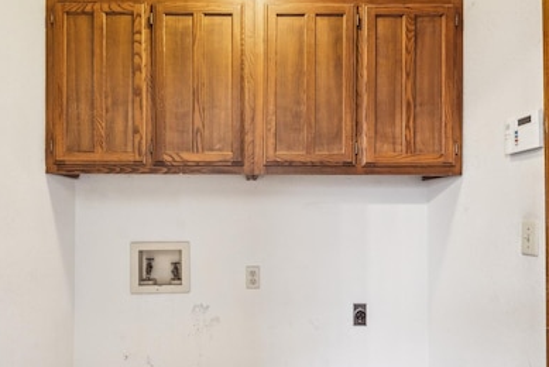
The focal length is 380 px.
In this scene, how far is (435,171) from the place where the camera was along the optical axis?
176cm

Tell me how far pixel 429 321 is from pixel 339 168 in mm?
980

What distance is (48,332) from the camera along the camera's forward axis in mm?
1562

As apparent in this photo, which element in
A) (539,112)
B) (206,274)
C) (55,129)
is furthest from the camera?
(206,274)

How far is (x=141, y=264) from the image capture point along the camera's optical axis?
1.93 metres

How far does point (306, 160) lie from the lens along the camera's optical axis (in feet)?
5.59

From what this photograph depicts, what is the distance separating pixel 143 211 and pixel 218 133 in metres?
0.63

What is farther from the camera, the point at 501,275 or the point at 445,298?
the point at 445,298

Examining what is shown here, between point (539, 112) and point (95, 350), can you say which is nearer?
point (539, 112)

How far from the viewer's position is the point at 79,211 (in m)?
1.91

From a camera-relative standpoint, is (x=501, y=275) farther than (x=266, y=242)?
No

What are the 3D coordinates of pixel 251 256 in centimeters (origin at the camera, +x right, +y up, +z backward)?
(-13, -39, -198)

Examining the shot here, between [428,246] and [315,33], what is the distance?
1207mm

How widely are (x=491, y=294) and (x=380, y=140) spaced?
760 mm

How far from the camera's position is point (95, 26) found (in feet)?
5.48

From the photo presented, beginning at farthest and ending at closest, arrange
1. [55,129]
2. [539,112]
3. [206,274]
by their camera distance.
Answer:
[206,274] > [55,129] > [539,112]

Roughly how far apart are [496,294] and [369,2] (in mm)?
1320

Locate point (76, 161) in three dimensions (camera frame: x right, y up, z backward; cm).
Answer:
(-87, 9, -161)

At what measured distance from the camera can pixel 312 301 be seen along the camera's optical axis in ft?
6.50

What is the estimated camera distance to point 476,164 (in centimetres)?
166

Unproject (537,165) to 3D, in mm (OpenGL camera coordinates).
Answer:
(851, 49, -1326)

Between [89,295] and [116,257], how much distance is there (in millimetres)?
242

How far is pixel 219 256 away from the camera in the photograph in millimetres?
1963
